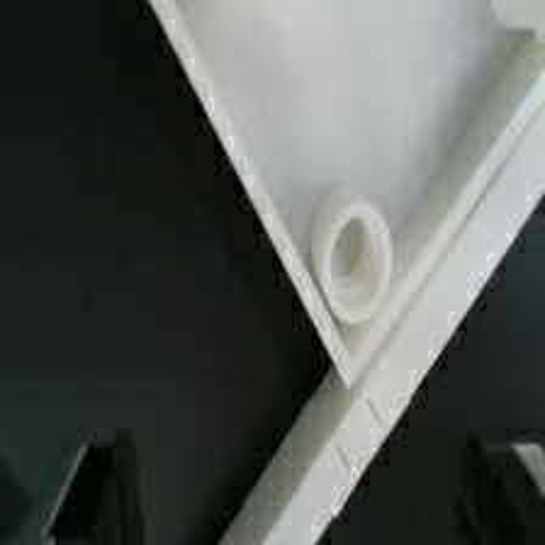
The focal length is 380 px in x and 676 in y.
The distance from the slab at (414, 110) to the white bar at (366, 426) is 4 in.
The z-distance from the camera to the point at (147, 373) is 8 in.
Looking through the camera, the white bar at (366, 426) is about 8 in away.
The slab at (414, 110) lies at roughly 8 in from the camera.
